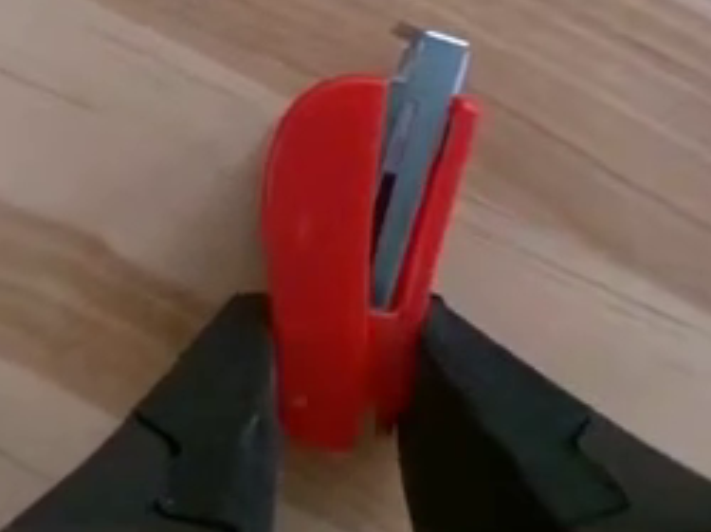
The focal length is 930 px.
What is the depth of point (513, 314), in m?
0.106
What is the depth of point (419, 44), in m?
0.101
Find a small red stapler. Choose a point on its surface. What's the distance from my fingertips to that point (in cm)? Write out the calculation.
Where the fingertips would meet: at (342, 333), depth: about 10.9 cm
Small red stapler: at (359, 243), depth: about 9.6 cm
Ahead = object depth - fingertip depth = 9.6 - 10.9 = -1.3 cm
Right of the fingertips: about 0.1 cm
Down from the fingertips: about -1.2 cm
Straight-line distance = sqrt(ahead^2 + right^2 + down^2) = sqrt((-1.3)^2 + 0.1^2 + (-1.2)^2) = 1.8 cm
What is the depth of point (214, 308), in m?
0.106
